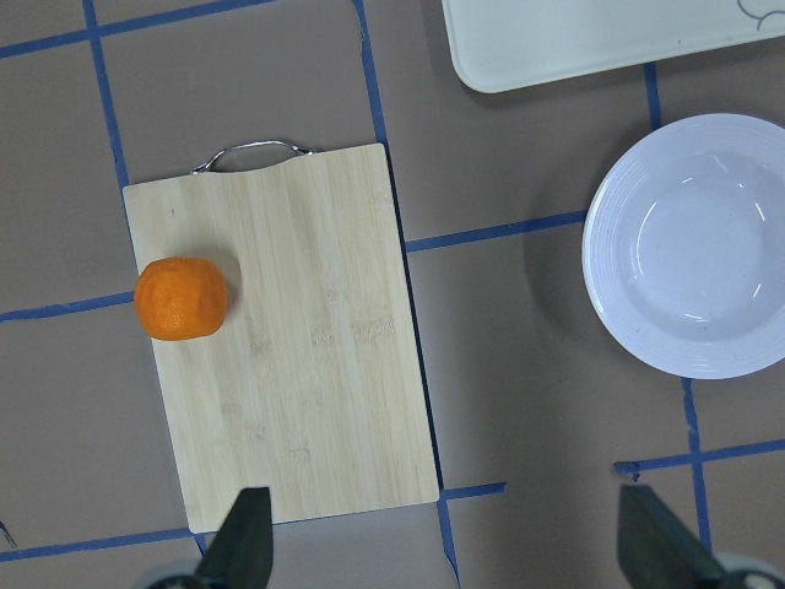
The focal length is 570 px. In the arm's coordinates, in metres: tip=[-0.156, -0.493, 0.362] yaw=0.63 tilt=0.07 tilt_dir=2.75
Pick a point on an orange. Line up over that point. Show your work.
Orange: pixel (180, 301)
Where the gripper would land: (427, 336)
Offset right in the picture ≈ -0.194 m
Offset up in the picture ≈ 0.043 m
Picture right, in the arm's axes = (cos(yaw), sin(yaw)) = (cos(0.63), sin(0.63)) = (0.808, 0.589)
Picture up, in the arm's axes = (-sin(yaw), cos(yaw)) = (-0.589, 0.808)
Move = offset right · picture right + offset up · picture up = -0.194 · (0.808, 0.589) + 0.043 · (-0.589, 0.808) = (-0.182, -0.080) m
New position = tip + move = (-0.156, -0.493) + (-0.182, -0.080) = (-0.338, -0.573) m
Distance to move = √((-0.182)² + (-0.080)²) = 0.199 m
Lined up before moving (within 0.02 m)? 0.199 ≥ 0.02, so no
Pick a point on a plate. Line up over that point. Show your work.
Plate: pixel (685, 230)
Where the gripper would land: (427, 336)
Offset right in the picture ≈ 0.230 m
Offset up in the picture ≈ 0.093 m
Picture right, in the arm's axes = (cos(yaw), sin(yaw)) = (cos(0.63), sin(0.63)) = (0.808, 0.589)
Picture up, in the arm's axes = (-sin(yaw), cos(yaw)) = (-0.589, 0.808)
Move = offset right · picture right + offset up · picture up = 0.230 · (0.808, 0.589) + 0.093 · (-0.589, 0.808) = (0.131, 0.211) m
New position = tip + move = (-0.156, -0.493) + (0.131, 0.211) = (-0.025, -0.282) m
Distance to move = √(0.131² + 0.211²) = 0.248 m
Lined up before moving (within 0.02 m)? 0.248 ≥ 0.02, so no
